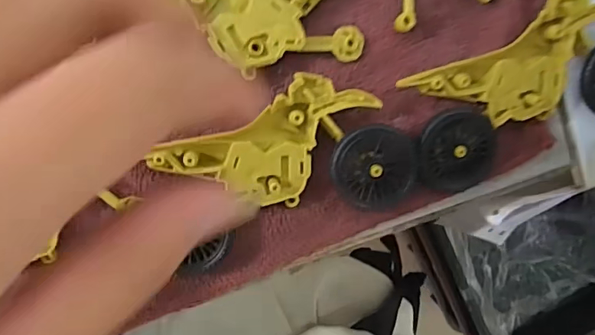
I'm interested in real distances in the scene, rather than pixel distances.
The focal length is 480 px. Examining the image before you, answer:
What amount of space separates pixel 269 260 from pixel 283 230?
1.5 centimetres

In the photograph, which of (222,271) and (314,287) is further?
(314,287)

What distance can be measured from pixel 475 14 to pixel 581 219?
820 mm

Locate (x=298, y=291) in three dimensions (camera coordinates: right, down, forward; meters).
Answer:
(0.001, 0.088, 0.337)

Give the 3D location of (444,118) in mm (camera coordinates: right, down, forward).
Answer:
(65, -22, 210)

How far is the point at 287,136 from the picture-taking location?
0.685 feet

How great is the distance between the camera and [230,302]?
12.53 inches

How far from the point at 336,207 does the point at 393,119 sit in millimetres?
47

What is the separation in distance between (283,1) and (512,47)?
10.3 centimetres

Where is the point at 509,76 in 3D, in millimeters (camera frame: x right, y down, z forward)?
(95, -40, 213)

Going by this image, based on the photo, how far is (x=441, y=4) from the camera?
8.43 inches

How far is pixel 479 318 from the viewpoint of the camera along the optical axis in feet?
2.631

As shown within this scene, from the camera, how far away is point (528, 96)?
0.712 feet

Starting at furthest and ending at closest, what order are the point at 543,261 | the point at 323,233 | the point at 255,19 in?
the point at 543,261
the point at 323,233
the point at 255,19

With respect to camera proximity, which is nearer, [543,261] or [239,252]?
[239,252]

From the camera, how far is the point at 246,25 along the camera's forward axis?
7.77 inches

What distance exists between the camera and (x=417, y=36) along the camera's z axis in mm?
215

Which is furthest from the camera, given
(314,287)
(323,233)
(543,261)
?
(543,261)

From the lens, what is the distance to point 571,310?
0.878 m

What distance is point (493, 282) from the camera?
0.867m

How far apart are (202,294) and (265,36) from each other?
0.118 m

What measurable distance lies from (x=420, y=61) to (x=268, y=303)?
0.620 ft

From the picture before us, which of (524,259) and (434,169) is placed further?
(524,259)
